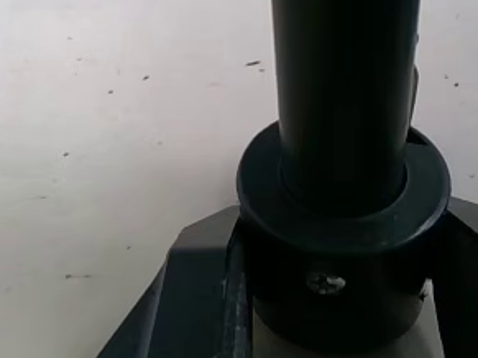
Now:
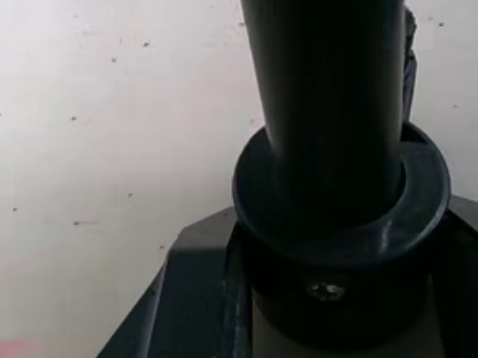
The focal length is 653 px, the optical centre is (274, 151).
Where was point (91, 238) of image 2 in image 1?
[84, 296]
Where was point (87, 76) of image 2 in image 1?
[82, 107]
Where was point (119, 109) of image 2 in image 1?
[116, 148]
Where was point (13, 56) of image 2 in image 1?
[0, 77]
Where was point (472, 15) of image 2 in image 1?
out of view
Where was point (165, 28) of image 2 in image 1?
[167, 61]
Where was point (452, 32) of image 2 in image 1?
[468, 92]
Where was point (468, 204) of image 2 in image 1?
on the gripper
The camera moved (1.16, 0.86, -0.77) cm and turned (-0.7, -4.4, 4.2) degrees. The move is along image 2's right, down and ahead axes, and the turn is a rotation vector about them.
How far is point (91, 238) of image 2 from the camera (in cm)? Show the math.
Match in image 1: (84, 296)
Lens distortion: small
Corrected for the turn = (84, 296) rotated by (0.7, 4.4, -4.2) degrees = (148, 296)
Parallax in y = 296 - 238 = 58 px
Pixels from centre = 296 - 151 = 145 px
Depth = (focal length * move down - pixels from centre * move ahead) / parallax = (653 * 0.86 - 145 * (-0.77)) / 58 = (561.58 - (-111.65)) / 58 = 673.23 / 58 = 11.6 cm
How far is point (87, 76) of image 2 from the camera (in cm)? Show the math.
Match in image 1: (82, 107)
Lens distortion: small
Corrected for the turn = (82, 107) rotated by (0.7, 4.4, -4.2) degrees = (132, 112)
Parallax in x = 132 - 87 = 45 px
Pixels from centre = 132 - 274 = -142 px
Depth = (focal length * move right - pixels from centre * move ahead) / parallax = (653 * 1.16 - (-142) * (-0.77)) / 45 = (757.48 - 109.34) / 45 = 648.14 / 45 = 14.4 cm
